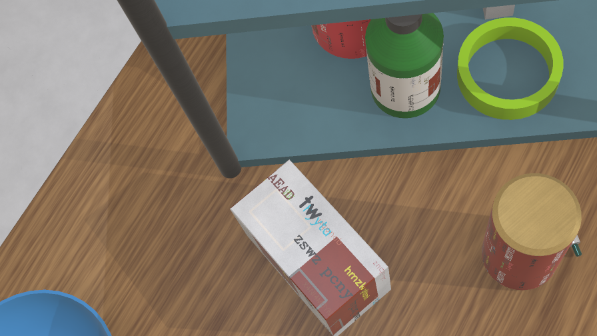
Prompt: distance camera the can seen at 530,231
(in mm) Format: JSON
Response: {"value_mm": 635}

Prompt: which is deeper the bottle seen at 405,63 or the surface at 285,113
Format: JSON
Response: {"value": "surface at 285,113"}

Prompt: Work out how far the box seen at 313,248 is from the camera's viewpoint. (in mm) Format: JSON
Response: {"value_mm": 695}

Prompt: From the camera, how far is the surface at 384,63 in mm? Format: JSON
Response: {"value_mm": 710}

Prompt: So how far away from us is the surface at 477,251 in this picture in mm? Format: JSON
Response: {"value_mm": 759}

